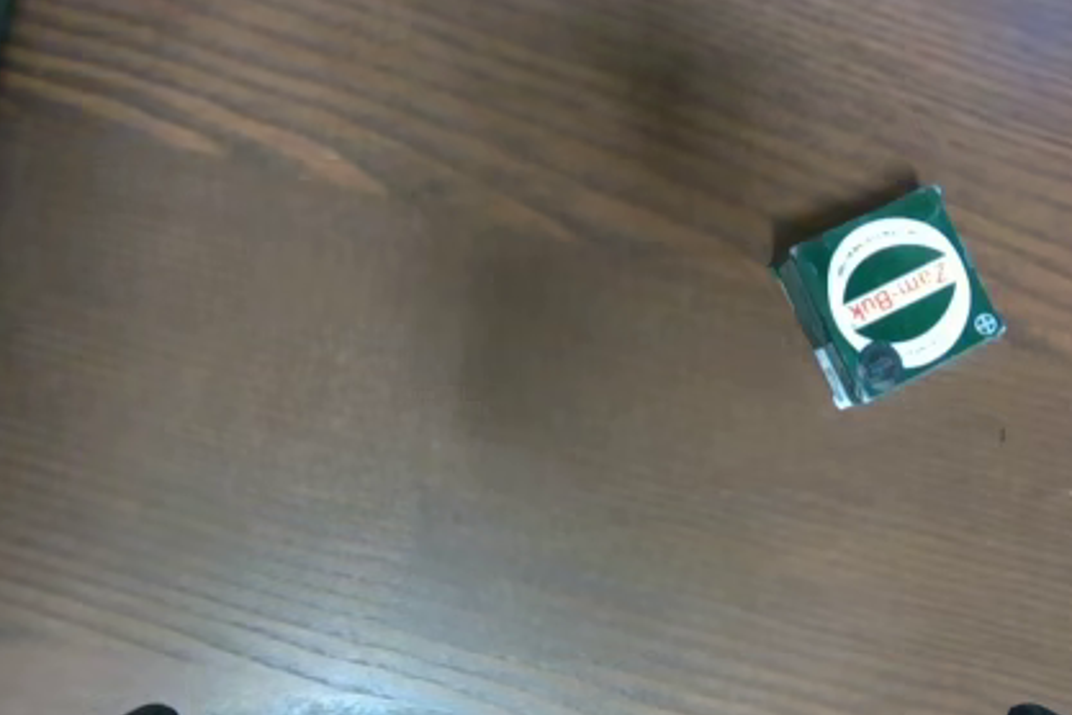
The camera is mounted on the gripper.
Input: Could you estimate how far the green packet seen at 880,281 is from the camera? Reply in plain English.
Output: 30.6 centimetres from the camera.
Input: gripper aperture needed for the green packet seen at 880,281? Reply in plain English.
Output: Around 6.5 centimetres across.
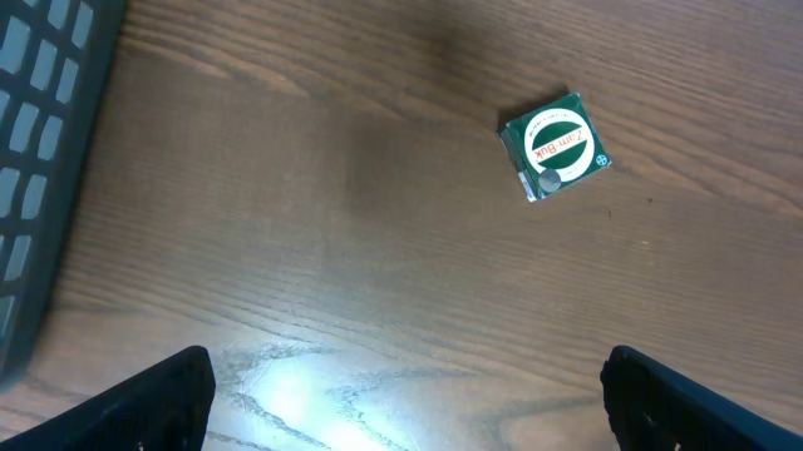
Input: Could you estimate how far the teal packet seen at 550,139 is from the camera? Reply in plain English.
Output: 30.6 centimetres from the camera.
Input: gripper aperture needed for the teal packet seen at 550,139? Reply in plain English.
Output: Around 6.5 centimetres across.
